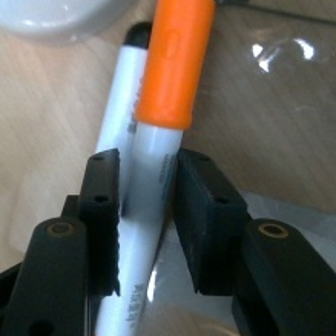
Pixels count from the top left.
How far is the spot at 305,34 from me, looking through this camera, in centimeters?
Approximately 11.7 cm.
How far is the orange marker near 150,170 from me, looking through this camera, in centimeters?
Approximately 9.3 cm.
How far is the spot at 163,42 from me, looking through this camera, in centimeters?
Approximately 10.2 cm.
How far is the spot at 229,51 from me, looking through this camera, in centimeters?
Approximately 12.0 cm.
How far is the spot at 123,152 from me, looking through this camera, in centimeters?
Approximately 10.6 cm.
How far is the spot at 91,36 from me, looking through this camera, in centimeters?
Approximately 12.2 cm.
